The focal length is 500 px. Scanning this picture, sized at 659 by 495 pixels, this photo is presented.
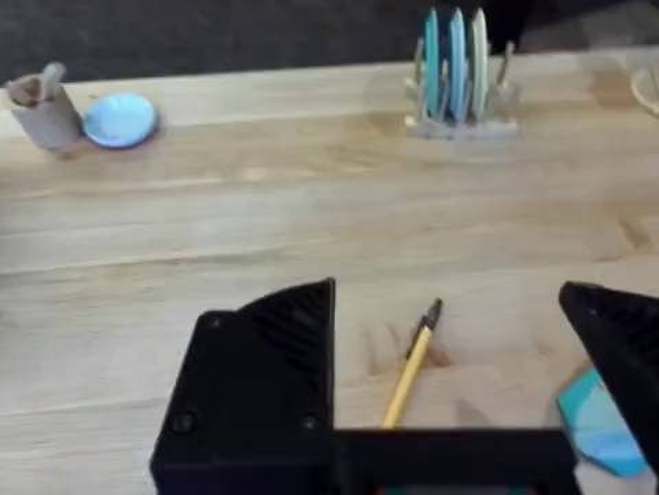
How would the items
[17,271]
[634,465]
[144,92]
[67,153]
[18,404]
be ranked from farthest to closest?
1. [144,92]
2. [67,153]
3. [17,271]
4. [18,404]
5. [634,465]

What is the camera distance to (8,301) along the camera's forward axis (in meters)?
0.472

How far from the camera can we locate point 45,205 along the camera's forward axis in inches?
20.89

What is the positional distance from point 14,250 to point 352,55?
1742 mm

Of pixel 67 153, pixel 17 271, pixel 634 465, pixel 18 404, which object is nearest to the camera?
pixel 634 465

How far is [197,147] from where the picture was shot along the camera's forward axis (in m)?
0.574

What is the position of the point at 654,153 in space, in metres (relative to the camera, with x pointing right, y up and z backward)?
(0.370, 0.107, -0.565)

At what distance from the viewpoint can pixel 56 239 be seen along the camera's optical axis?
508 millimetres

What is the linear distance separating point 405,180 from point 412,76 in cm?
17.0

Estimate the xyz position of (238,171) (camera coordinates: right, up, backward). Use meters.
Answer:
(-0.101, 0.084, -0.555)

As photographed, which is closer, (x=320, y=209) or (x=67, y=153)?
(x=320, y=209)

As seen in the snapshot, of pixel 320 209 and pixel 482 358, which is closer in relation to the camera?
pixel 482 358

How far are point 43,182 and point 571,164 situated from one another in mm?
583

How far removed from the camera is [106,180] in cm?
54.9

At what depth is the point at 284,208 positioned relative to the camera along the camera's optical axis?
52.7 centimetres

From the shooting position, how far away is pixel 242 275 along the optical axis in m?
0.486

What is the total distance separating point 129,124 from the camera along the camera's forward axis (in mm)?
577

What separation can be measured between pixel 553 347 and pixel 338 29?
6.352 ft

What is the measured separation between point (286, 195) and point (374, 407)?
0.238 meters

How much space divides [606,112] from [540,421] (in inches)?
15.51

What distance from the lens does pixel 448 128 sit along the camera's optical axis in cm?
57.1

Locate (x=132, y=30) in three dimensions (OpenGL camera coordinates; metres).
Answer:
(-0.819, 0.899, -2.100)
